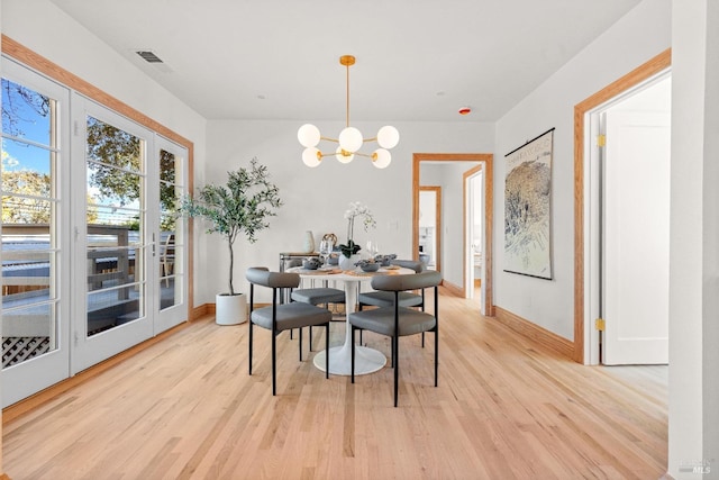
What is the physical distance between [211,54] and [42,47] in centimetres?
113

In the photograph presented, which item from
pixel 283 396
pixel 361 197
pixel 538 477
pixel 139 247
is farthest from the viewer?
pixel 361 197

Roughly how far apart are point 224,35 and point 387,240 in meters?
3.01

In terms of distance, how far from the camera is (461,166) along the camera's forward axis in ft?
20.3

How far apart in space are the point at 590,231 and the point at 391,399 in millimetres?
2147

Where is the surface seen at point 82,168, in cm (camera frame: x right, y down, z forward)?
(-211, -55, 262)

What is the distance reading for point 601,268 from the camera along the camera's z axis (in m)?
2.86

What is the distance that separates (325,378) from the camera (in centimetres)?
257

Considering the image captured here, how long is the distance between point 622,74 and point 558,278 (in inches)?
67.5

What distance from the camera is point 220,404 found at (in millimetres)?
2189

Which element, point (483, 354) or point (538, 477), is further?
point (483, 354)

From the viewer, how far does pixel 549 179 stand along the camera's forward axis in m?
3.34

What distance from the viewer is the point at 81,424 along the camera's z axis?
1961mm

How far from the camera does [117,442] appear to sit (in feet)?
5.88

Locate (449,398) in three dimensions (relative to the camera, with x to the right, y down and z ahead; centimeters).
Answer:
(60, 105, 227)

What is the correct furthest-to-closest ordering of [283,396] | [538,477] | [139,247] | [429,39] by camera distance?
[139,247] > [429,39] > [283,396] > [538,477]

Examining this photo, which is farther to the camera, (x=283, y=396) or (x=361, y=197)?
(x=361, y=197)

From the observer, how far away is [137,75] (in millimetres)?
3246

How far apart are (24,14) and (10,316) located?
1885mm

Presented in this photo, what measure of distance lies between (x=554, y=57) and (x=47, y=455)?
4371mm

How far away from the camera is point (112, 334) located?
9.64 feet

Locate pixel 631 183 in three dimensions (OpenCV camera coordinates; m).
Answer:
(2.24, -0.46, 2.82)

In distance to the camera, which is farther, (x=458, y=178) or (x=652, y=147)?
(x=458, y=178)
